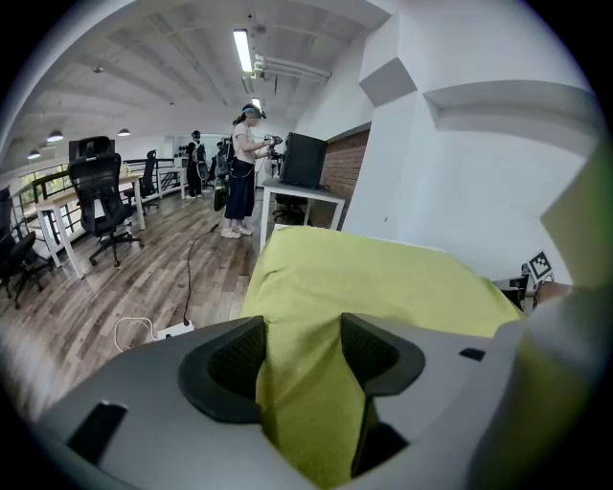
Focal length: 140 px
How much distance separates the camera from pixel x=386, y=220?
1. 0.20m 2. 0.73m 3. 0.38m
2. 0.73m

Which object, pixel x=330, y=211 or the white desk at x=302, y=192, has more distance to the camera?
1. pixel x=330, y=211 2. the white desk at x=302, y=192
1. pixel x=330, y=211

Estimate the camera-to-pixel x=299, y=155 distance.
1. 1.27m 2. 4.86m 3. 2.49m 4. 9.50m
1. 1.27m

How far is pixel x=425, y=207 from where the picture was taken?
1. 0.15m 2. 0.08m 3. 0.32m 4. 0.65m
4. 0.65m

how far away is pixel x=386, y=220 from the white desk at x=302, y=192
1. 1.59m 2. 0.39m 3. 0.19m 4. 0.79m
4. 0.79m

